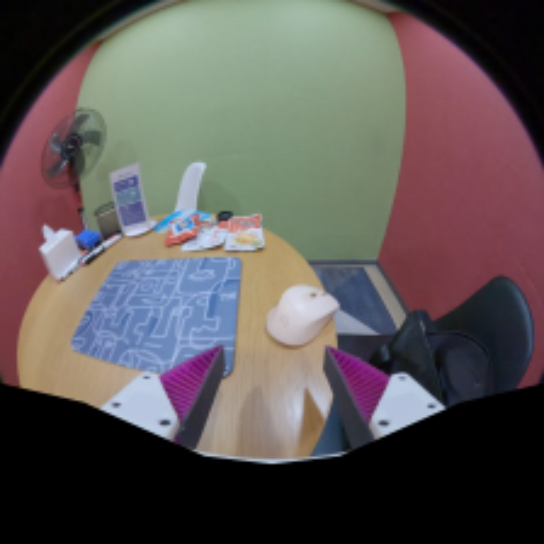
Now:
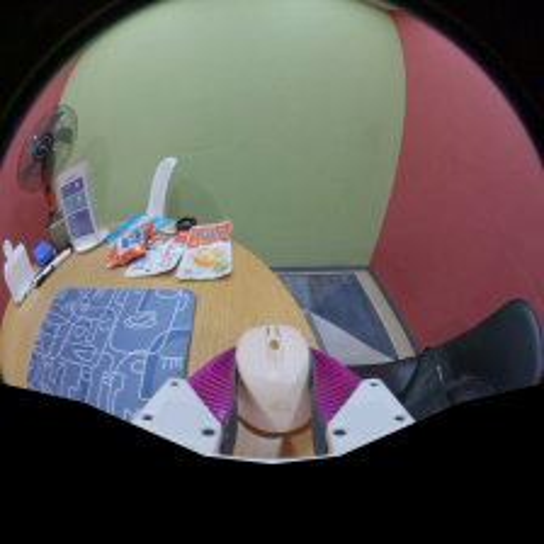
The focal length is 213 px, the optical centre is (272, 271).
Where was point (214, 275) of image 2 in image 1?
[252, 248]
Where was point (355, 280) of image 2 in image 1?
[364, 273]
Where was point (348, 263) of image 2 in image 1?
[358, 258]
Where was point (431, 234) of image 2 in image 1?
[430, 229]
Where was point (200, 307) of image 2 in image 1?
[244, 266]
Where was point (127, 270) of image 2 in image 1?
[183, 247]
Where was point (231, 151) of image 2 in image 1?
[251, 156]
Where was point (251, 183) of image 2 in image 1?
[269, 185]
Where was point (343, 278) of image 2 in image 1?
[353, 271]
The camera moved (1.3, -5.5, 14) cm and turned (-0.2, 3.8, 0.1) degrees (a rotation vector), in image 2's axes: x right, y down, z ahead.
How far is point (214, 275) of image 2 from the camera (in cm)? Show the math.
Same point in image 1: (252, 248)
Lens distortion: small
With the camera's turn undone = (252, 248) rotated by (0.2, -3.8, -0.1) degrees = (238, 247)
Disparity in y = 247 - 275 = -28 px
Pixels from centre = 247 - 271 = -24 px
Depth = (focal length * move down - pixels from centre * move ahead) / disparity = (213 * (-5.5) - (-24) * 14) / (-28) = (-1171.5 - (-336)) / (-28) = -835.5 / (-28) = 29.8 cm
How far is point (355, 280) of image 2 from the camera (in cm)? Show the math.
Same point in image 1: (364, 273)
Lens distortion: too large to triangulate
Depth ≈ 150.2 cm
